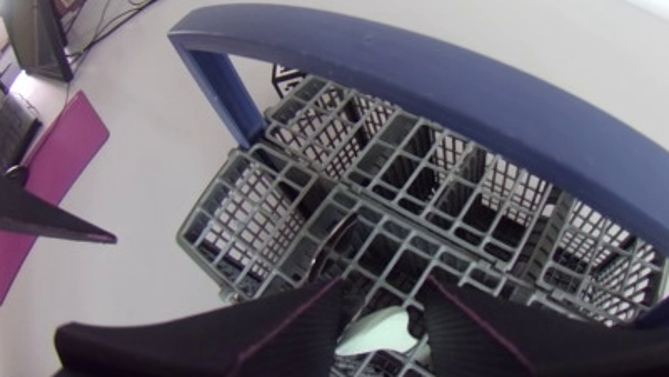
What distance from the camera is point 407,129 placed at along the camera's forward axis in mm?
192

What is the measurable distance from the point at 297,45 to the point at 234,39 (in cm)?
2.7

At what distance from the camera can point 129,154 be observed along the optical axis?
1.454 feet

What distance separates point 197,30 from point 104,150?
1.480 feet

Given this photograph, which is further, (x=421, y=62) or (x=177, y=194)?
(x=177, y=194)

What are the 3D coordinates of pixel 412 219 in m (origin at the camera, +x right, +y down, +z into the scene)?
(0.033, 0.013, 0.158)

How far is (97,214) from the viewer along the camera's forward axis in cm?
40.9

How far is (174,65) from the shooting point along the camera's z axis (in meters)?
0.514

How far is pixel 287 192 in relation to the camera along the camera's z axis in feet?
0.625

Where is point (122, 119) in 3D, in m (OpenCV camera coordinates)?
(-0.315, -0.099, 0.491)

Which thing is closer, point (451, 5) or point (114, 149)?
point (451, 5)

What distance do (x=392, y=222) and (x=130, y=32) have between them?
750 mm

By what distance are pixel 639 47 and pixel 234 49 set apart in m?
0.440

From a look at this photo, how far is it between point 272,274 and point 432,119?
0.383 ft

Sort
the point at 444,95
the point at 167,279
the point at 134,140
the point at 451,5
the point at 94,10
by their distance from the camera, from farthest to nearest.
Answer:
the point at 94,10 > the point at 134,140 > the point at 451,5 > the point at 167,279 > the point at 444,95

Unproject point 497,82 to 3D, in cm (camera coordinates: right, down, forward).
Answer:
(3.0, -2.0, 6.5)

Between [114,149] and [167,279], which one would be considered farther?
[114,149]

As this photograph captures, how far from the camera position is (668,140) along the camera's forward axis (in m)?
0.248

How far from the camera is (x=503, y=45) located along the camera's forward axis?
0.356 metres

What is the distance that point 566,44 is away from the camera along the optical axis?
13.21 inches

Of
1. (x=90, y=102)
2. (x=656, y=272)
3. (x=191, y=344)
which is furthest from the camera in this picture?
(x=90, y=102)

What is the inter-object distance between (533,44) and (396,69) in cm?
36.3

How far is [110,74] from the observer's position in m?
0.588
